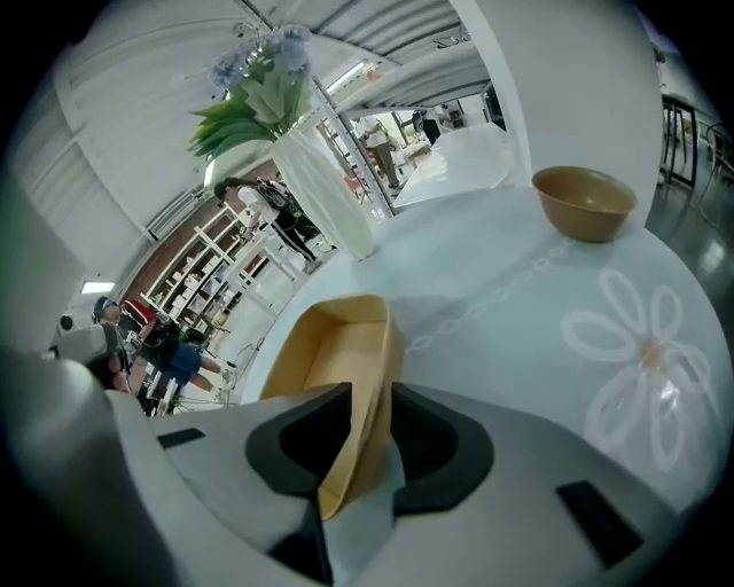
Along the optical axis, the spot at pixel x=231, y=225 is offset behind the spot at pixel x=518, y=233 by 315.4 cm.
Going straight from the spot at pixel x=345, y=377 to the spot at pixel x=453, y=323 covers 11.5 cm.
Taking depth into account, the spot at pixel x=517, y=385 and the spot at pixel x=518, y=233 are 16.9 cm apart.
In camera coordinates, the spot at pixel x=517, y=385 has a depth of 9.0 cm.
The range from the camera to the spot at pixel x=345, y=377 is 16.2 cm.
